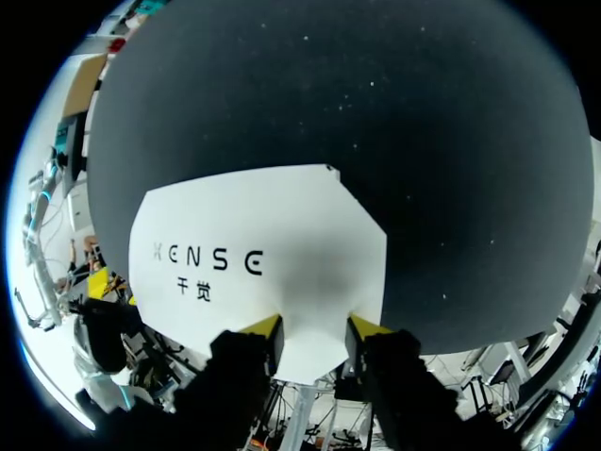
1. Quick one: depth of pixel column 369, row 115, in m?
I'd say 0.130 m.
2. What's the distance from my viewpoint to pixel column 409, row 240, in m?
0.146 m from the camera.
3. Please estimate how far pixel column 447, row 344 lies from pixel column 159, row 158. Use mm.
About 435 mm apart.
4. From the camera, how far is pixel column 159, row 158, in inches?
About 7.9 in from the camera.
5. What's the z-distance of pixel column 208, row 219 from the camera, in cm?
Looks like 13.9 cm.
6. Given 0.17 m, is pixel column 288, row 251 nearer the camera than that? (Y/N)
Y
